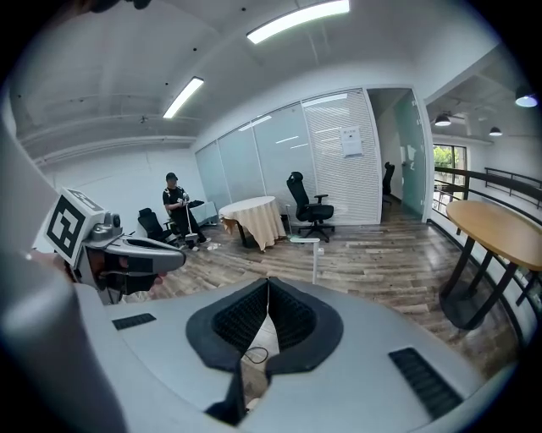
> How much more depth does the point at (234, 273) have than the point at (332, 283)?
45 cm.
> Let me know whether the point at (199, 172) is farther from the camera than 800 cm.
No.
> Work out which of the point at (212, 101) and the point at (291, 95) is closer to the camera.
The point at (291, 95).
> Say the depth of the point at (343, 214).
216 cm.
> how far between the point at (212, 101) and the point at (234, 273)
390 cm.
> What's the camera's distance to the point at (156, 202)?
262 cm.
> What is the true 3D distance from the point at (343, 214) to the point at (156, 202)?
425 cm.
